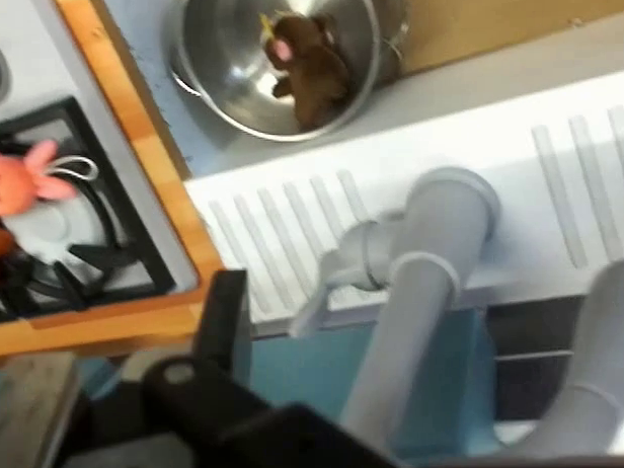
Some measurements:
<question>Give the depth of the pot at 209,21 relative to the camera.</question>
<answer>0.452 m</answer>
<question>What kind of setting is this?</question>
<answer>It looks like a kitchen counter with a stove and a sink area, possibly a toy or mock-up one.</answer>
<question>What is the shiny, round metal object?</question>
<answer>A metal pot or bowl</answer>
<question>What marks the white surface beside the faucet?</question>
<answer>It has rows of parallel straight grooves or ridges.</answer>
